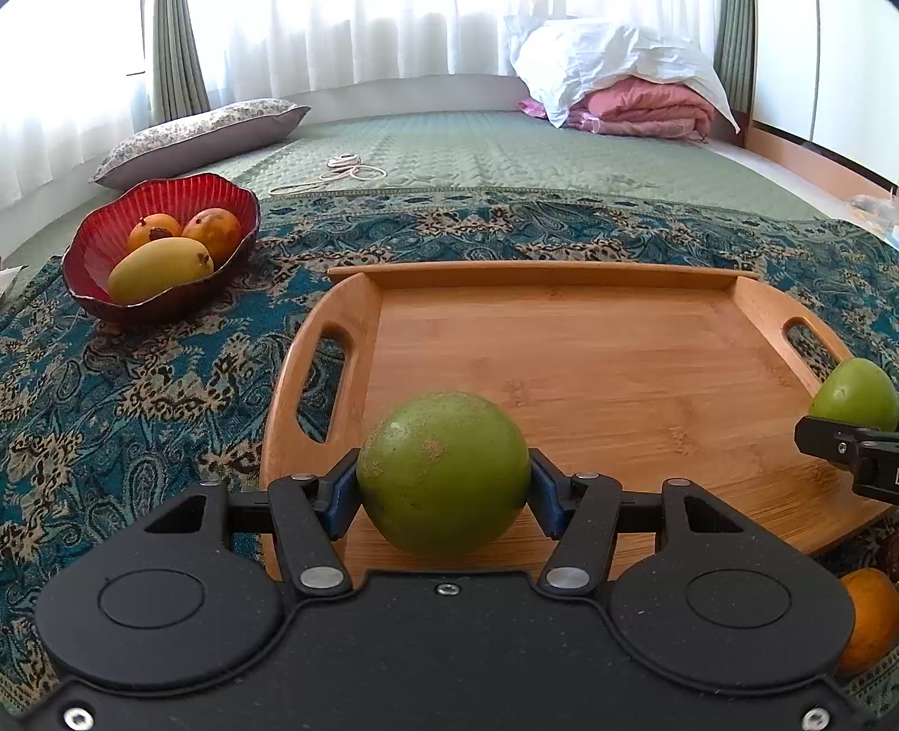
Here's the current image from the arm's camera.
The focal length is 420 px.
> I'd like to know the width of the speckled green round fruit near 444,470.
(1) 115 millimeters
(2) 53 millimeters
(2)
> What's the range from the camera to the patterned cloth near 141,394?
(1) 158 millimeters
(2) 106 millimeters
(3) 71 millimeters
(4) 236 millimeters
(4)
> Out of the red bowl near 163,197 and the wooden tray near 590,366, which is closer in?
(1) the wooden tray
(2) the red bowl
(1)
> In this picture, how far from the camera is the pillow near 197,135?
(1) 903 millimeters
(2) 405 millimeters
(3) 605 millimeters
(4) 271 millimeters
(1)
